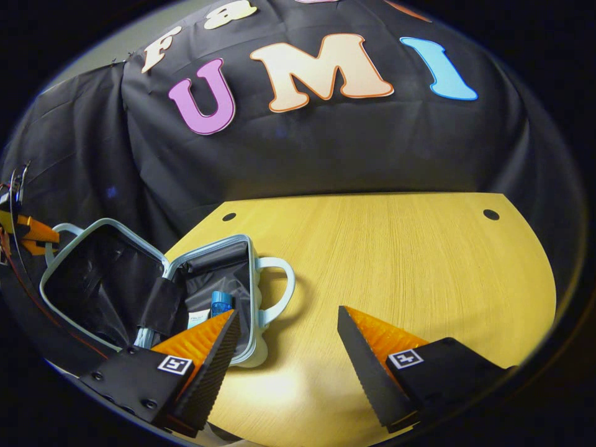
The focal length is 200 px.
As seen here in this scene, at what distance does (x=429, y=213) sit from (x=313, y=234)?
1.135 ft

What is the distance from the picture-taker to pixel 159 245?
36.37 inches

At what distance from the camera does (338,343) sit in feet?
0.84

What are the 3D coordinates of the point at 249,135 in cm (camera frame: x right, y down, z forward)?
(-15.9, -33.7, 60.3)

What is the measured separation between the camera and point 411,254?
1.244ft

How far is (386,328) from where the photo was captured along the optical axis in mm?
103

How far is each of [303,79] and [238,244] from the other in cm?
55.5

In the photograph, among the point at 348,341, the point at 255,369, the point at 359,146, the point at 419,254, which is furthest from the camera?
the point at 359,146

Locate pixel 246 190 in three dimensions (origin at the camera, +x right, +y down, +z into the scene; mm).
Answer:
(-200, -150, 766)

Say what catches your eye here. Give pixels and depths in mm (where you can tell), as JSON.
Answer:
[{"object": "blue bottle", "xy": [221, 302], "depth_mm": 330}, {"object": "white pack", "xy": [197, 319]}, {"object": "pale blue suitcase", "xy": [256, 308], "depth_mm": 275}, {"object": "black booth cloth", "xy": [323, 143], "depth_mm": 563}, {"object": "wooden table", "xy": [398, 260], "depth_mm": 378}]

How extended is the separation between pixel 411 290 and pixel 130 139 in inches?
52.61

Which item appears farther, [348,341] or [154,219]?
[154,219]

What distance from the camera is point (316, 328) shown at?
11.47 inches

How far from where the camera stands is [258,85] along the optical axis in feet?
1.56

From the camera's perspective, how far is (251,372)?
0.748 ft

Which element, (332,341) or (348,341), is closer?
(348,341)

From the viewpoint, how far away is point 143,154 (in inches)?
29.18

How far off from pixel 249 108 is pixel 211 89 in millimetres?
176
